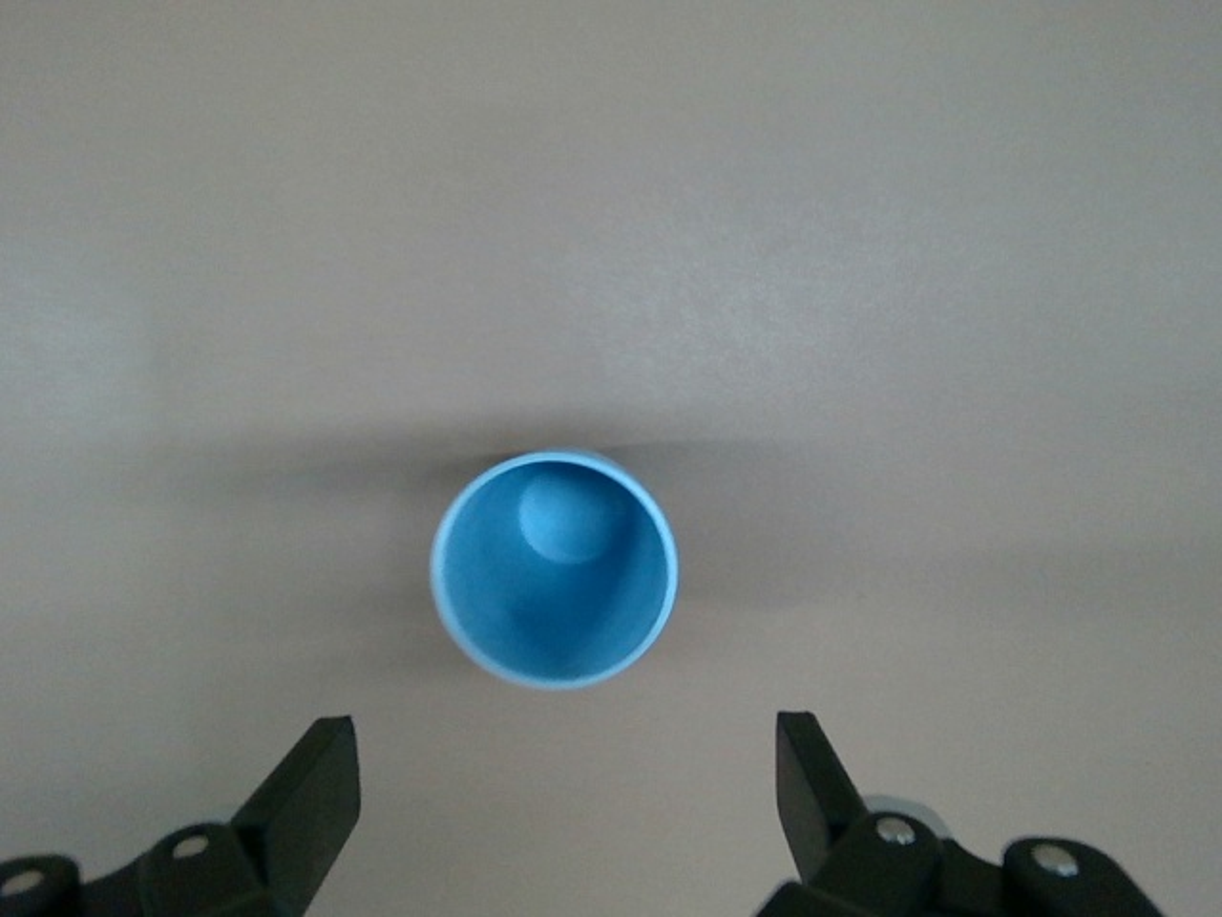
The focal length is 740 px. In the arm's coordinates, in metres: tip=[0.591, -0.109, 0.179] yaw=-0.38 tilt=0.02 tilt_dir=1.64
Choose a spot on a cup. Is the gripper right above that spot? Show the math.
Cup: pixel (554, 549)
Going straight down, the gripper lands at: (593, 548)
Error right in the image ≈ -0.019 m
Error up in the image ≈ 0.000 m
Image right, in the arm's axes = (cos(yaw), sin(yaw)) = (cos(-0.38), sin(-0.38)) = (0.929, -0.371)
Image up, in the arm's axes = (-sin(yaw), cos(yaw)) = (0.371, 0.929)
Move = error right * image right + error up * image up = -0.019 * (0.929, -0.371) + 0.000 * (0.371, 0.929) = (-0.018, 0.007) m
Target = tip + move = (0.591, -0.109) + (-0.018, 0.007) = (0.573, -0.102) m
Length of the move = sqrt((-0.018)^2 + 0.007^2) = 0.019 m
Lined up (within 0.02 m)? 0.019 < 0.02, so yes
